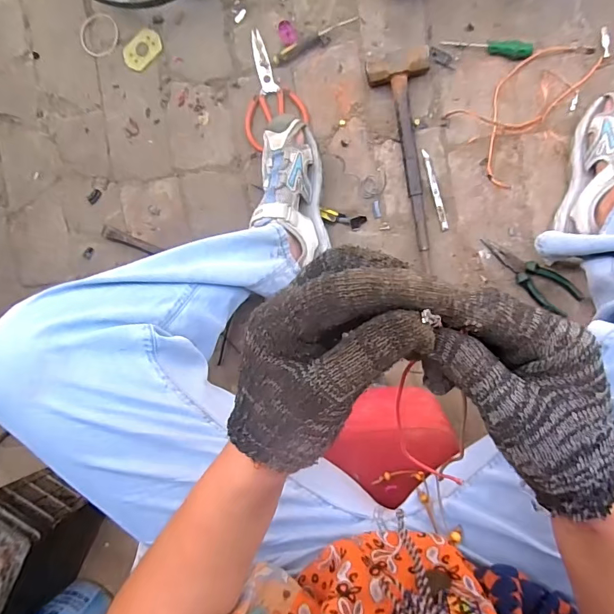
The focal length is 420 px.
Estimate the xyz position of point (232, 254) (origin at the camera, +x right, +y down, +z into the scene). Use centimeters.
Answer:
(-9.6, -6.6, 56.4)

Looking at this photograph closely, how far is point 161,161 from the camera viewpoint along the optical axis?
79.3cm

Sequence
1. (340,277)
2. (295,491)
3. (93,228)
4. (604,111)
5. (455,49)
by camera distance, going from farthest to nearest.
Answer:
(93,228)
(455,49)
(604,111)
(295,491)
(340,277)

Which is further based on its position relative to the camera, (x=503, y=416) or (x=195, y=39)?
(x=195, y=39)

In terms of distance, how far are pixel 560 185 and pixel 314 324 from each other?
672 millimetres

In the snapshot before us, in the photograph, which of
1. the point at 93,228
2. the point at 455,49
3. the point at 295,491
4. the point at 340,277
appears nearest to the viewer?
the point at 340,277

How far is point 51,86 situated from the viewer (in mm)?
816

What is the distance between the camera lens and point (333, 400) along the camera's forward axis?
19.6 centimetres

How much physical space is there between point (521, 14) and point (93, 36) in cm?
72.9

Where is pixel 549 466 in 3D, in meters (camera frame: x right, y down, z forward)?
(0.123, 0.081, 0.200)

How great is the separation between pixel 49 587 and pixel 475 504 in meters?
0.77

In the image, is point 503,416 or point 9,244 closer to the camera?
point 503,416

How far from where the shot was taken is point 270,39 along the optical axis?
2.492 ft

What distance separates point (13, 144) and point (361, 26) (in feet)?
2.19

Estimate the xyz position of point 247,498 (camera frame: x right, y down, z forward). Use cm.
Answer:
(-3.3, 10.7, 22.6)

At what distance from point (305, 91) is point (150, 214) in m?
0.35

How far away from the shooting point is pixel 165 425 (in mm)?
384

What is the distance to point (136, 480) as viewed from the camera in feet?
1.23

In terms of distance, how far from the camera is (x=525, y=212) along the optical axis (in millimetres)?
704

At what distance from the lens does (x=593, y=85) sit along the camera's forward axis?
2.230 ft

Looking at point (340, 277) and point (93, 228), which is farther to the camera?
point (93, 228)

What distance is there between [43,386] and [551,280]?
2.397 ft

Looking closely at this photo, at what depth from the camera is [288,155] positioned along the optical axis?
662mm
